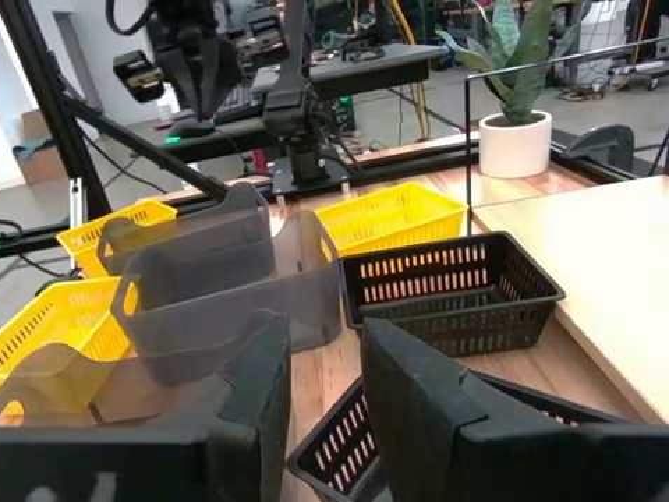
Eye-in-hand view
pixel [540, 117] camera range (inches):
27
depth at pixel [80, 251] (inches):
22
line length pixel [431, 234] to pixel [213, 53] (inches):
11
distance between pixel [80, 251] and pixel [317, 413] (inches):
16
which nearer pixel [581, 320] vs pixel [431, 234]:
pixel [581, 320]
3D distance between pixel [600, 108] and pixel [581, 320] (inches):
146
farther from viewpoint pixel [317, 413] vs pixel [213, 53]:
pixel [213, 53]
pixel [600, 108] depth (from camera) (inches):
135
